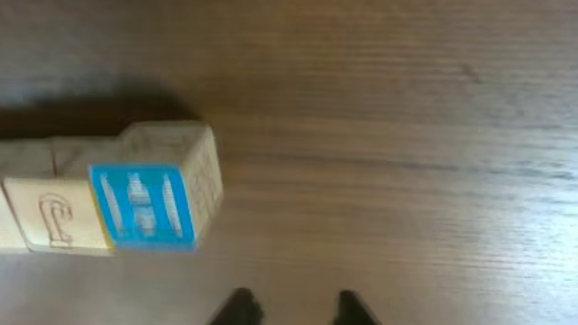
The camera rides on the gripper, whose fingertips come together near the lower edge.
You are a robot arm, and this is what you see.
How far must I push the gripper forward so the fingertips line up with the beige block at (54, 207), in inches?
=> 2.5
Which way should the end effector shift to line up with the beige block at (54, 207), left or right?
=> left
